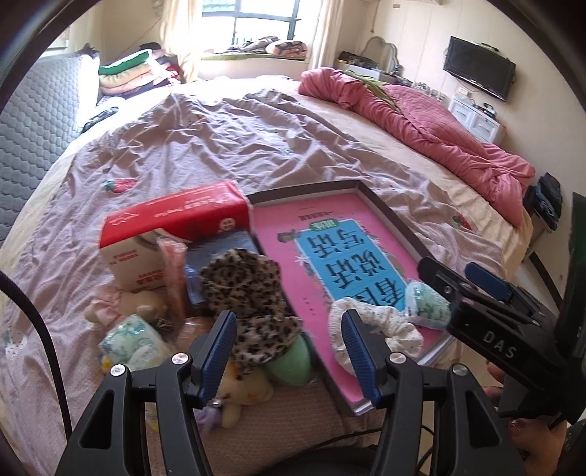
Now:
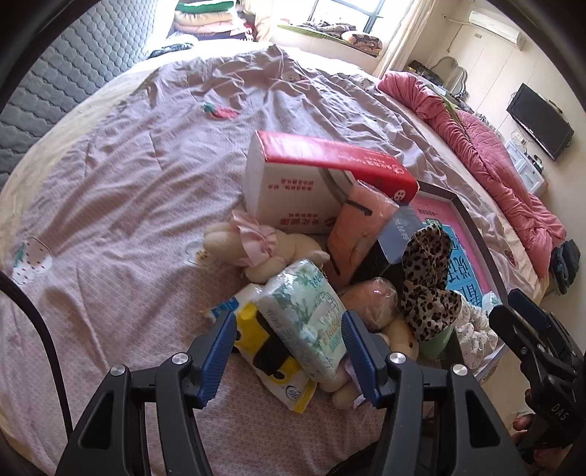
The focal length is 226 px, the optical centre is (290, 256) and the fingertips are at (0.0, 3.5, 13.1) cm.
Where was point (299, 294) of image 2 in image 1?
[119, 343]
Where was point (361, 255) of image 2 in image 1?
[179, 299]
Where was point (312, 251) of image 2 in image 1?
[138, 307]
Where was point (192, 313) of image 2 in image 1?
[94, 361]
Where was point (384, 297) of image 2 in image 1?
[195, 335]
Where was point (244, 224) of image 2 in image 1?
[96, 297]
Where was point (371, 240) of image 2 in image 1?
[178, 286]
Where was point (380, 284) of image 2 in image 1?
[188, 324]
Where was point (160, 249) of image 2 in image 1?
[75, 321]
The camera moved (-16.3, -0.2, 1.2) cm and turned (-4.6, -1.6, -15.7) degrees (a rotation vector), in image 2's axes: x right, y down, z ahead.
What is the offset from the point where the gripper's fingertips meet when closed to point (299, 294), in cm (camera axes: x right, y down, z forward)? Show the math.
In image 1: (119, 343)
Lens distortion: too large to triangulate
Estimated depth ≈ 13.6 cm
Right of the camera = (x − centre x) × depth ÷ focal length = (299 − 290) × 13.6 ÷ 226 = 0.5 cm
Down from the camera = (y − centre y) × depth ÷ focal length = (294 − 256) × 13.6 ÷ 226 = 2.3 cm
Offset = (right, down, depth) − fingertips = (0.5, 2.3, 13.6) − (0.0, 3.5, 13.1) = (0.5, -1.2, 0.5) cm
Between the fingers? maybe
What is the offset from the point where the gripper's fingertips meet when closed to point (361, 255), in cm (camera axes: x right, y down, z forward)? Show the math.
In image 1: (179, 299)
Lens distortion: too large to triangulate
Estimated depth ≈ 18.3 cm
Right of the camera ≈ 6.0 cm
Down from the camera ≈ -0.1 cm
Offset = (right, down, depth) − fingertips = (6.0, -0.1, 18.3) − (0.0, 3.5, 13.1) = (6.0, -3.6, 5.2) cm
Between the fingers? no
